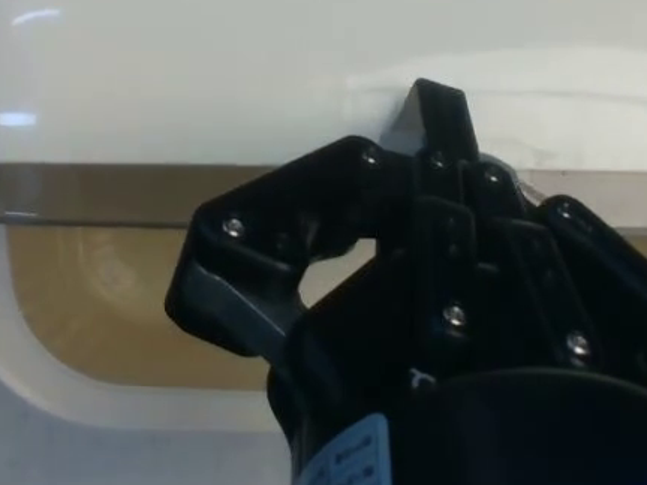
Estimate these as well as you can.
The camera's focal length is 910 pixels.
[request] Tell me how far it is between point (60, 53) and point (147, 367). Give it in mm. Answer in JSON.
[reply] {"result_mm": 210}
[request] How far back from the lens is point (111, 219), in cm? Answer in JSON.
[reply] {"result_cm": 28.5}
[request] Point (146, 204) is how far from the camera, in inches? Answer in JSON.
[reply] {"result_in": 11.2}
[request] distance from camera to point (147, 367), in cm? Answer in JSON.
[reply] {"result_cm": 44.9}
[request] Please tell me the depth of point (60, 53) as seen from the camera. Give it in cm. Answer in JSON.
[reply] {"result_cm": 27.7}
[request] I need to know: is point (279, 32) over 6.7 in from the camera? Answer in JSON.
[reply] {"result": true}
